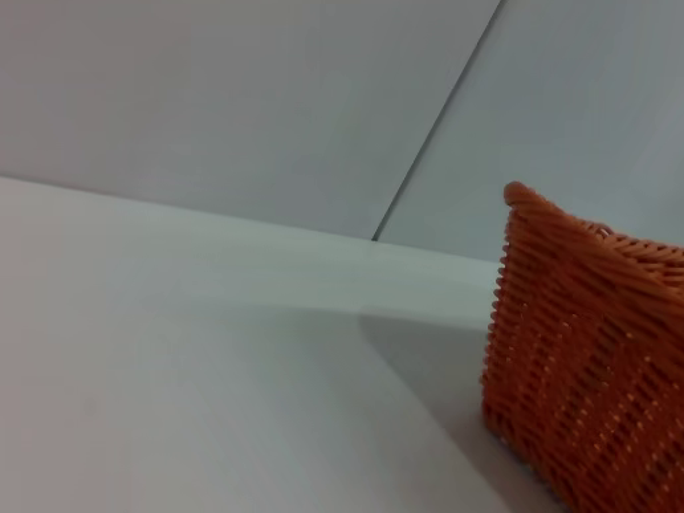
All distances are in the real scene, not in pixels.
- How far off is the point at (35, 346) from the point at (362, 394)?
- approx. 12.7 cm
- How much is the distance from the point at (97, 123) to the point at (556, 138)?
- approx. 28.9 cm
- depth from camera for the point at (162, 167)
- approx. 39.2 cm
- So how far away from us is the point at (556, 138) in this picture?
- approx. 51.4 cm
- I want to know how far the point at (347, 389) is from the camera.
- approx. 32.1 cm
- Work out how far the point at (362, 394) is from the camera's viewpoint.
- approx. 32.3 cm
